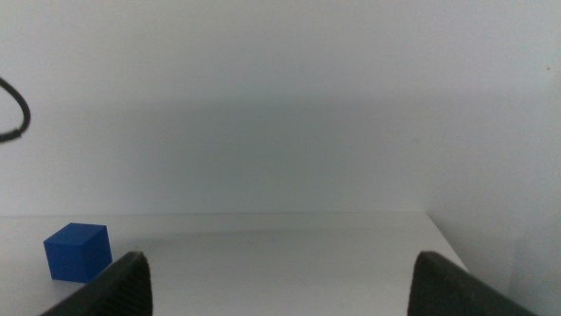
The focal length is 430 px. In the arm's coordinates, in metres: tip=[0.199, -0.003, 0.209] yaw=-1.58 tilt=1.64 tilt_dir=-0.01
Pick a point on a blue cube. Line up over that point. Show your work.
Blue cube: at (78, 250)
Where the gripper would land: below the picture
Error right in the picture ≈ -0.215 m
Error up in the picture ≈ 0.329 m
Picture right, in the arm's axes = (cos(yaw), sin(yaw)) = (cos(-1.58), sin(-1.58)) = (-0.009, -1.000)
Picture up, in the arm's axes = (-sin(yaw), cos(yaw)) = (1.000, -0.009)
Move = error right * picture right + error up * picture up = -0.215 * (-0.009, -1.000) + 0.329 * (1.000, -0.009) = (0.331, 0.212) m
New position = tip + move = (0.199, -0.003) + (0.331, 0.212) = (0.530, 0.209) m
Length of the move = sqrt(0.331^2 + 0.212^2) = 0.393 m
Lined up to begin with (within 0.02 m)? 0.393 >= 0.02, so no
